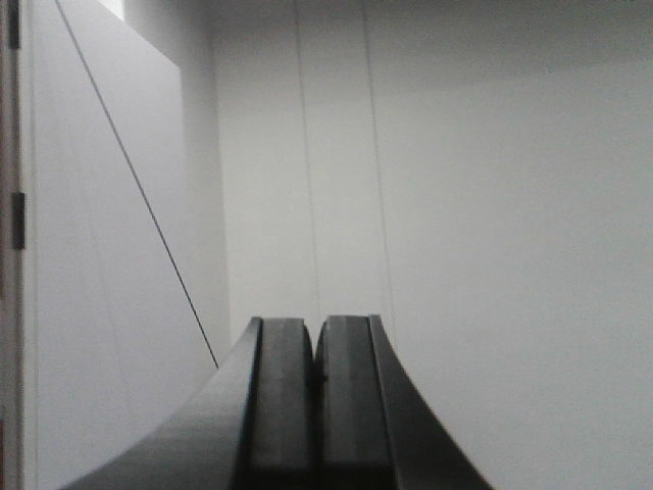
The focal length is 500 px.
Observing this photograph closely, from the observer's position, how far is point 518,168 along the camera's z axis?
1.975 m

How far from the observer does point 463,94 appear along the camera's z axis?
2046 mm

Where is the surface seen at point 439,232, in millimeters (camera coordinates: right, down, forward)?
(489, 34, 2002)

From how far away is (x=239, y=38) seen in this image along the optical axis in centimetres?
223.6

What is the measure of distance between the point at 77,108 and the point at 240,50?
1276 mm

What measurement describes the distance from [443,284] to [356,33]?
110.3 cm

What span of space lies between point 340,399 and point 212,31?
238.9 cm

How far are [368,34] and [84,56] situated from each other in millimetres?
1320

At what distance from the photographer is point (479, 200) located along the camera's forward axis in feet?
6.525

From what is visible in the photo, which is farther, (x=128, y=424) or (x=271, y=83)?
(x=271, y=83)

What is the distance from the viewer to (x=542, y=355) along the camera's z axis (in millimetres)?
2077

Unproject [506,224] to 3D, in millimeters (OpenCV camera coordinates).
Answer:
(735, 2, 1958)

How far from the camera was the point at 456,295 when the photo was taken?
6.461 ft

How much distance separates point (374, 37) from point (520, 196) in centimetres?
88.2

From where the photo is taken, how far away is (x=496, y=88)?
6.660ft

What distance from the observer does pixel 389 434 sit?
0.252 feet

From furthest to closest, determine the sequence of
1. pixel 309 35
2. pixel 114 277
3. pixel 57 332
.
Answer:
pixel 309 35 > pixel 114 277 > pixel 57 332

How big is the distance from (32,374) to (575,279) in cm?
176.7

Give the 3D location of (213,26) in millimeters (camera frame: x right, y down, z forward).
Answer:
(-453, -879, 2264)

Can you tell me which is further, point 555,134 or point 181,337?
point 555,134

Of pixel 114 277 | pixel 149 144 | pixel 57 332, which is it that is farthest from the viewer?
pixel 149 144

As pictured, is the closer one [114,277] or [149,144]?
[114,277]

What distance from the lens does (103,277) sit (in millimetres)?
1099
